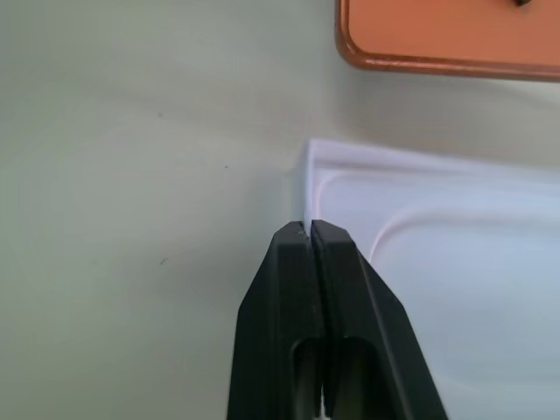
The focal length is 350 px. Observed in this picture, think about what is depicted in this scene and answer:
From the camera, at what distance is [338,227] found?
8.5cm

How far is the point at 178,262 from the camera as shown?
0.11m

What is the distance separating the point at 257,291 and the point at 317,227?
2.5cm

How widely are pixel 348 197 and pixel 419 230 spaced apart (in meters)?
0.03

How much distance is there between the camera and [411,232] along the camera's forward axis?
116 millimetres

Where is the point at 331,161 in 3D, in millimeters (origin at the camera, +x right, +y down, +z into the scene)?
(19, -17, 119)

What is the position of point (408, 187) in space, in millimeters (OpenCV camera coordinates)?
(46, -8, 119)

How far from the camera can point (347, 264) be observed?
0.07m

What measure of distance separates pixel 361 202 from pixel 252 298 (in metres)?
0.06

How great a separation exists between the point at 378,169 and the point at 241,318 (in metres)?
0.08

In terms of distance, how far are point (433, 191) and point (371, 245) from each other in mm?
32

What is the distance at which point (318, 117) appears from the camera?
0.14m

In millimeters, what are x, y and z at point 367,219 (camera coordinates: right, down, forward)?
(30, 3, 113)

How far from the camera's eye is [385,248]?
11.3 cm

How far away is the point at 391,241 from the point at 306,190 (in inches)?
1.30

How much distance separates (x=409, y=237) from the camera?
4.57 inches

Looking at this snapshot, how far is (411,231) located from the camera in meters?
0.12

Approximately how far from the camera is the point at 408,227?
0.12 meters
